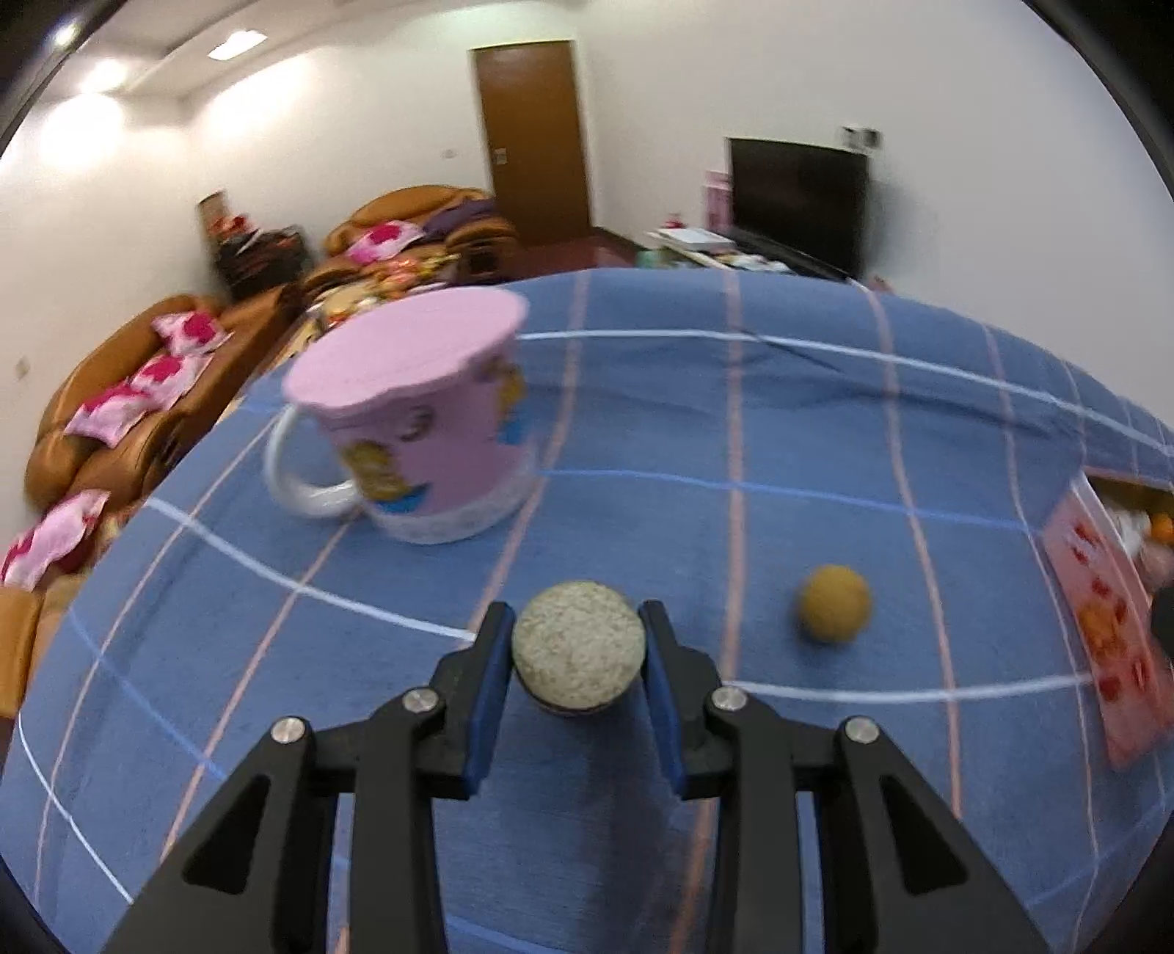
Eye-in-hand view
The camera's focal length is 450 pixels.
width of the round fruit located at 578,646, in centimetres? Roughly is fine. 3 centimetres
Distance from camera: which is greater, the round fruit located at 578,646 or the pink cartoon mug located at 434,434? the pink cartoon mug
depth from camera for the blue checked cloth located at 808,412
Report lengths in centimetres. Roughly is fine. 21 centimetres
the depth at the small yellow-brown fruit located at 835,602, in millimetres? 122 millimetres
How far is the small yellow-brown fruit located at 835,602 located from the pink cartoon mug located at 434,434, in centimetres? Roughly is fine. 14 centimetres
